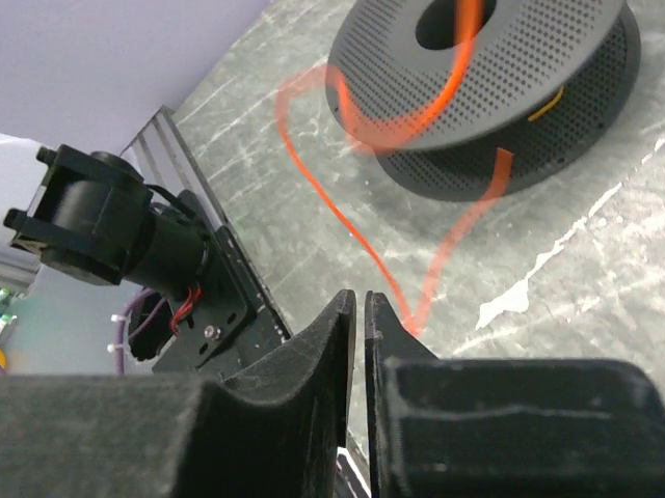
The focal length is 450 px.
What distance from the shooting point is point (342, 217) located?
0.358 meters

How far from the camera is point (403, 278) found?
0.302 m

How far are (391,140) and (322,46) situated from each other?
25.8cm

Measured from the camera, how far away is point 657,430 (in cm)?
3.0

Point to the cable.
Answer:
(450,244)

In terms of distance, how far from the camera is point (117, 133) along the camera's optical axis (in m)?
0.630

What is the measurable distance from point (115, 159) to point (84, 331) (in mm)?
254

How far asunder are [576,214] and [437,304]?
98mm

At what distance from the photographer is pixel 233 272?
40.2 cm

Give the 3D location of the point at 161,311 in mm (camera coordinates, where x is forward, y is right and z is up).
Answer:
(442, -160, -59)

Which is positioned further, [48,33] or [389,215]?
[48,33]

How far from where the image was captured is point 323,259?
0.353 meters

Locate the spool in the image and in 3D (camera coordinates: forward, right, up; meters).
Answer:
(512,62), at (0.234, 0.098, 0.101)

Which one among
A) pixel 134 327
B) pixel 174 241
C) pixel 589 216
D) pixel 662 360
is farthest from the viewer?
pixel 134 327

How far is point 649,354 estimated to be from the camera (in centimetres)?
20.1

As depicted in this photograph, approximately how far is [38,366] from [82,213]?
0.322 metres

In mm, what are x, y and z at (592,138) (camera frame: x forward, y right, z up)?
(256, 157, 67)

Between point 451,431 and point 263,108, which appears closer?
point 451,431

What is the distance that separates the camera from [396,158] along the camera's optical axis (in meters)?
0.345
